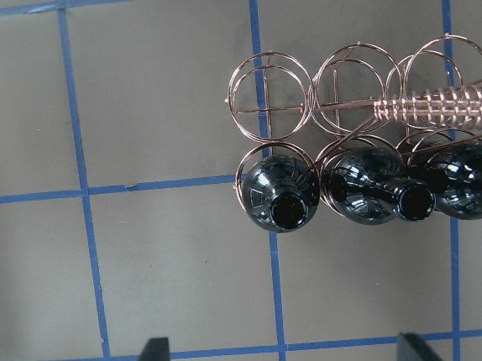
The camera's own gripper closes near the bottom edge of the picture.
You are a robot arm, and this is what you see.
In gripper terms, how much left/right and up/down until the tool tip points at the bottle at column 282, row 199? 0.3 inches right / 2.0 inches up
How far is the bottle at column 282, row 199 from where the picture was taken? 10.0 inches
